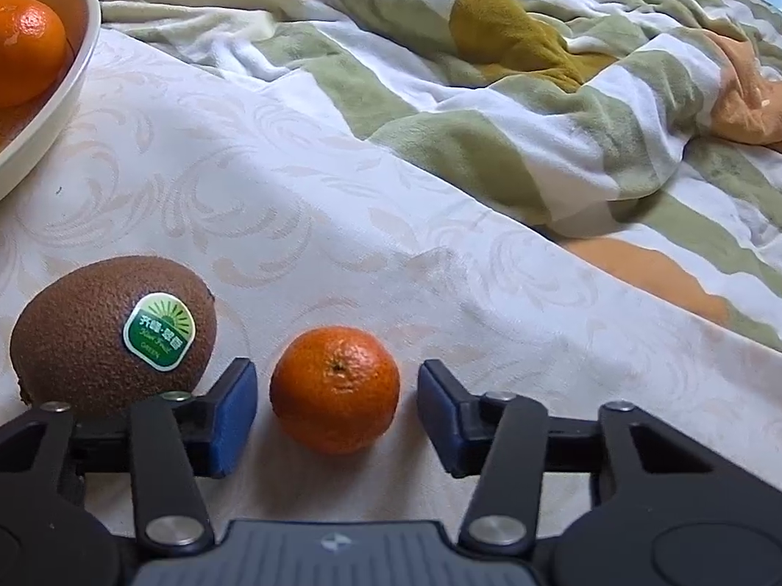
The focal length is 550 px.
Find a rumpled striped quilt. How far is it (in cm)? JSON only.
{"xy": [474, 32], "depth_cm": 50.6}
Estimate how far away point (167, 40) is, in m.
0.550
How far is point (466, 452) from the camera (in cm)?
9.4
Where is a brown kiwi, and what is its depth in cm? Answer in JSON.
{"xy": [112, 335], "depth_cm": 12.9}
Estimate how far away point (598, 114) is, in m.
0.389
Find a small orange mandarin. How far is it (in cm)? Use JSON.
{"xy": [335, 388], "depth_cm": 13.5}
